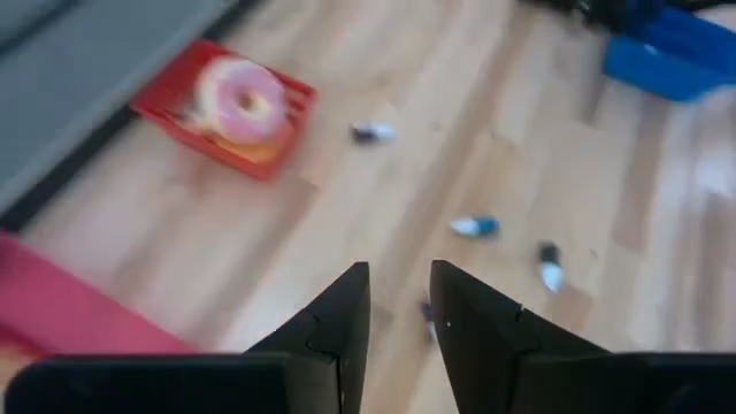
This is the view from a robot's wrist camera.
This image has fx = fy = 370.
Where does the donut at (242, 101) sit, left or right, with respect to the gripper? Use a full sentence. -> In the photo, the donut at (242, 101) is found to the left of the gripper.
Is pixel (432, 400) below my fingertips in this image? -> Yes.
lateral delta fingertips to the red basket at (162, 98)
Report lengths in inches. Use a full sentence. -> The off-center distance of the red basket at (162, 98) from the gripper centerline is 9 in to the left.
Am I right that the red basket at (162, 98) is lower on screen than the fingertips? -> No.
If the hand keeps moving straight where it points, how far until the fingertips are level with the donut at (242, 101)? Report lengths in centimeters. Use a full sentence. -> The fingertips would come level with the donut at (242, 101) after a forward move of 28 cm.
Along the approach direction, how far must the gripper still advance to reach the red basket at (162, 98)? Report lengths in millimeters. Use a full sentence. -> The fingertips would come level with the red basket at (162, 98) after a forward move of 303 mm.
